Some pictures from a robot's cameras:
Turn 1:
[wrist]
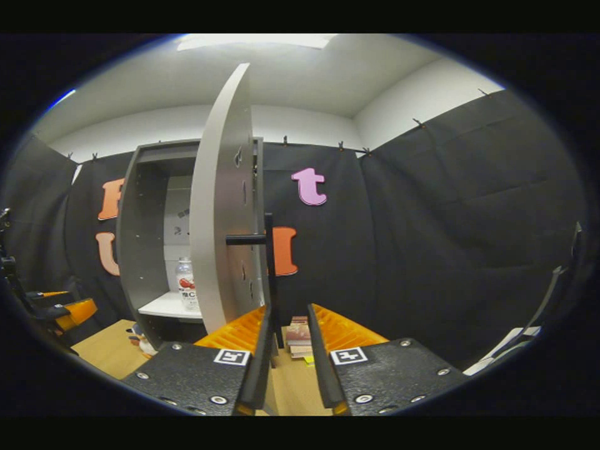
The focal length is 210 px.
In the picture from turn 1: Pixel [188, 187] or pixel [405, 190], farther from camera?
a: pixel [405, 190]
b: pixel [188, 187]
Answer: a
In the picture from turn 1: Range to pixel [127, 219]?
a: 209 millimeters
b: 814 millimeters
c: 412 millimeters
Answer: c
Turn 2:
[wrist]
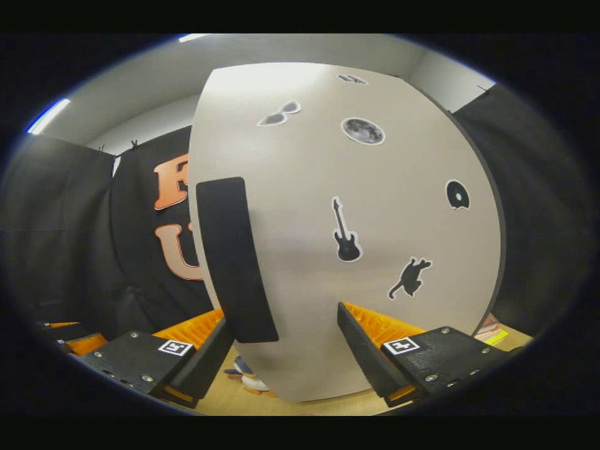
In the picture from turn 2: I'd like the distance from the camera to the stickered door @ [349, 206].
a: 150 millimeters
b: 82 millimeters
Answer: a
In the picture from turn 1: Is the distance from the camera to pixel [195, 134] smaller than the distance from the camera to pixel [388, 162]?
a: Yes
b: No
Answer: b
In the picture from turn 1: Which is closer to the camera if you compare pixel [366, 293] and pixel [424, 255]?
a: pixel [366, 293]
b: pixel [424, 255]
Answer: b
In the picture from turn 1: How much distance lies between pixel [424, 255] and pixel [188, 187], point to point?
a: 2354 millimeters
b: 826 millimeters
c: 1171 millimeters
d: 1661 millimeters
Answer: c
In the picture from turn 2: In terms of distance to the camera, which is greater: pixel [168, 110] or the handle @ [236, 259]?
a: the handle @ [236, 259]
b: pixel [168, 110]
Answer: b
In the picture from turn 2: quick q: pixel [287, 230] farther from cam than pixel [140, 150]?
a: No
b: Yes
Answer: a
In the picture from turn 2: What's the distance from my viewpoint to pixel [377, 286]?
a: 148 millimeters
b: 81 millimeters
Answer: a
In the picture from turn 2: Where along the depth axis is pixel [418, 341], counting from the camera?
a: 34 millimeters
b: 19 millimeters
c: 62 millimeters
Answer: c
